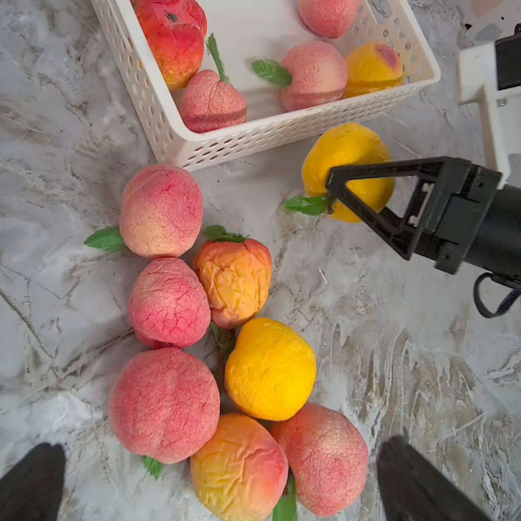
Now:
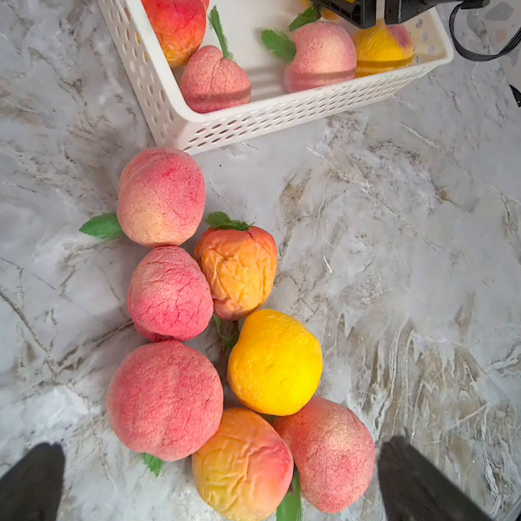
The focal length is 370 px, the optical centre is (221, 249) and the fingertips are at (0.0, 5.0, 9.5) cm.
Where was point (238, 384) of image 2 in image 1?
[234, 389]
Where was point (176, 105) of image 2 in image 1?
[175, 126]
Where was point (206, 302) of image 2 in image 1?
[204, 310]
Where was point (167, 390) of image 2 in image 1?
[165, 393]
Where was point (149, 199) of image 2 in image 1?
[150, 213]
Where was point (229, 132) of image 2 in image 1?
[226, 149]
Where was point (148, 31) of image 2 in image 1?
[149, 58]
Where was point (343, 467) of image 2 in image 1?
[336, 470]
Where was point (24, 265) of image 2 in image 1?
[31, 276]
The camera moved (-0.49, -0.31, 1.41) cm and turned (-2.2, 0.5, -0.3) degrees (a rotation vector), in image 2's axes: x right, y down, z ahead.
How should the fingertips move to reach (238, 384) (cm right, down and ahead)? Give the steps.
Same point in image 1: (234, 389)
Lens distortion: small
With the camera's turn undone = (234, 389) rotated by (2.2, -0.5, 0.3) degrees = (230, 373)
Disparity in y = 373 - 384 = -11 px
Pixels from centre = 373 - 249 = 124 px
Depth = (focal length × move down - pixels from centre × move ahead) / disparity = (370 × (-0.31) - 124 × 1.41) / (-11) = (-114.7 - 174.84) / (-11) = -289.54 / (-11) = 26.3 cm
Right of the camera ≈ 1.2 cm
Down from the camera ≈ 9.0 cm
Offset = (right, down, depth) - fingertips = (1.2, 9.0, 26.3) - (0.0, 5.0, 9.5) = (1.2, 4.0, 16.8) cm
If I closed now, would that point be between the fingertips? no
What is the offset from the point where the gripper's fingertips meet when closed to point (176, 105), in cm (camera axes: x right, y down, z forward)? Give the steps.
Same point in image 1: (175, 126)
Lens distortion: small
With the camera's turn undone = (175, 126) rotated by (2.2, -0.5, 0.3) degrees = (172, 110)
Disparity in y = 110 - 105 = 5 px, too small to triangulate
Depth by eye ≈ 24.2 cm
Right of the camera ≈ -3.0 cm
Down from the camera ≈ -8.8 cm
Offset = (right, down, depth) - fingertips = (-3.0, -8.8, 24.2) - (0.0, 5.0, 9.5) = (-3.0, -13.8, 14.7) cm
If I closed now, would that point be between the fingertips? no
